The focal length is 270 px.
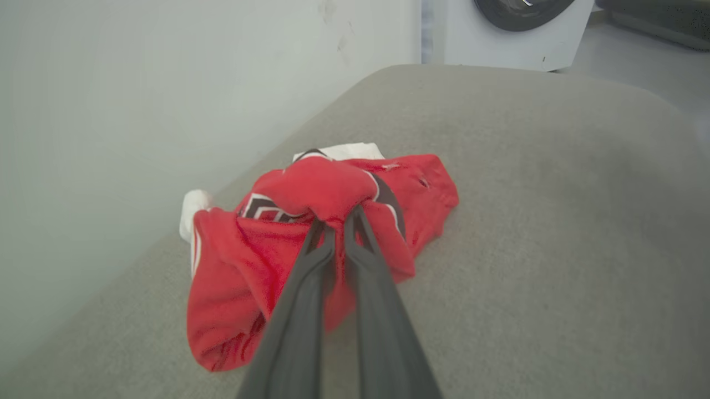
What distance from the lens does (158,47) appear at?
1.205 ft

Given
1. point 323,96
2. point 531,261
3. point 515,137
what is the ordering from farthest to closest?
1. point 323,96
2. point 515,137
3. point 531,261

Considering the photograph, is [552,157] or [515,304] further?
[552,157]

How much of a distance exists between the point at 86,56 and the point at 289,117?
32.6 centimetres

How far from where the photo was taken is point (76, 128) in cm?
32.4

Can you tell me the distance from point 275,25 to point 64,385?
0.557 m

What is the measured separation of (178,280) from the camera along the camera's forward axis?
0.855ft

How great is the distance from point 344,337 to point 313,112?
0.529 m

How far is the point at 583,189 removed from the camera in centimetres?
26.1

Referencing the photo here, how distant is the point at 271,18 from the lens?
1.587 feet

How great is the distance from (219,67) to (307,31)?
0.685 feet

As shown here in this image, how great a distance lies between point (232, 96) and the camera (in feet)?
1.542

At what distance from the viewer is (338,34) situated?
0.619 m

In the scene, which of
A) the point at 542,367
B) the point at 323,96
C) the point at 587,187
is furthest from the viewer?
the point at 323,96

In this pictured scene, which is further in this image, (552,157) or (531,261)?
(552,157)

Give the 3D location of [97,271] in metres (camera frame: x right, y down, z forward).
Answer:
(-0.379, 0.117, 0.383)

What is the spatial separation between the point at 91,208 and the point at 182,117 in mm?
178

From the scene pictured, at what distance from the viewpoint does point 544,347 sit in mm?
169

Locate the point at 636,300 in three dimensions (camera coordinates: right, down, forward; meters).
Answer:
(0.200, 0.077, 0.183)

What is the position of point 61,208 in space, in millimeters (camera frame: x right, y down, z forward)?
(-379, 21, 332)

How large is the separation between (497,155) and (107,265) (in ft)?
1.843

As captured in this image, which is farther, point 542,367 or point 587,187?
point 587,187

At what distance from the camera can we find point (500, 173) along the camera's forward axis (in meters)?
0.290
